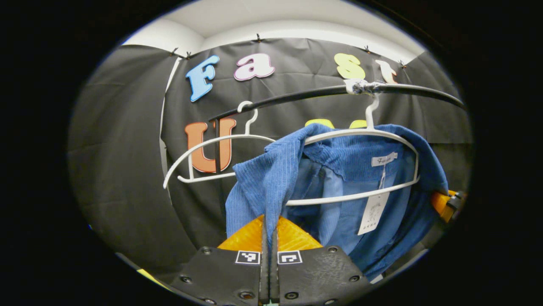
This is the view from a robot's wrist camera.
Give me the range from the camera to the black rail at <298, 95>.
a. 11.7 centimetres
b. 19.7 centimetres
b
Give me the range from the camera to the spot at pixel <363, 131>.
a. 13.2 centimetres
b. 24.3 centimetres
a
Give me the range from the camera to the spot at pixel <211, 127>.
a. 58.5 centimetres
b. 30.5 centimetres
a
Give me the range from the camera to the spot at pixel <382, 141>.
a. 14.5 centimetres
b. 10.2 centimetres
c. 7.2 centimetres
a
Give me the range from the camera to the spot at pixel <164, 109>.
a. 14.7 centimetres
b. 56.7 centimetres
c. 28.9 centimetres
b
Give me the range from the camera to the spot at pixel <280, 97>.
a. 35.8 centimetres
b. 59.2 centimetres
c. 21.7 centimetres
c
